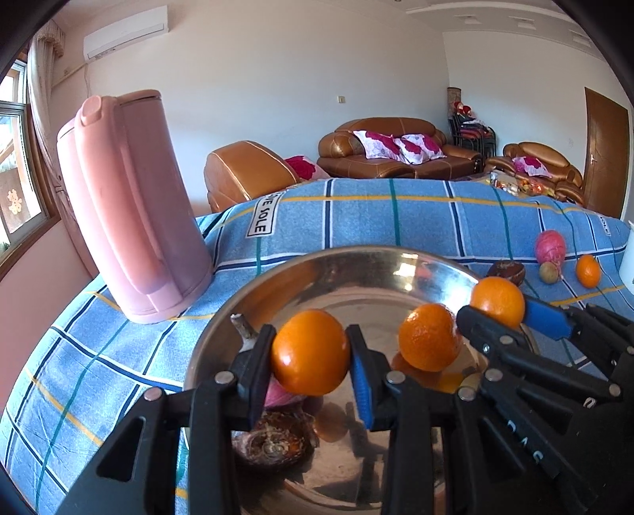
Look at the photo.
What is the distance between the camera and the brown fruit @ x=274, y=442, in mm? That's 100 mm.
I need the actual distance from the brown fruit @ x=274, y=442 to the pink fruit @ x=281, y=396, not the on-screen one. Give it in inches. 1.0 in
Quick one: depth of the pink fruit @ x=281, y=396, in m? I'd estimate 0.116 m.
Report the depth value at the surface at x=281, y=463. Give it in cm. It's 9.8 cm away.
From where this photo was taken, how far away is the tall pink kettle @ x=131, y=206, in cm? It's 12.2 cm away.
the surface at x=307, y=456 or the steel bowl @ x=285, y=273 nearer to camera The surface at x=307, y=456 is the nearer one.
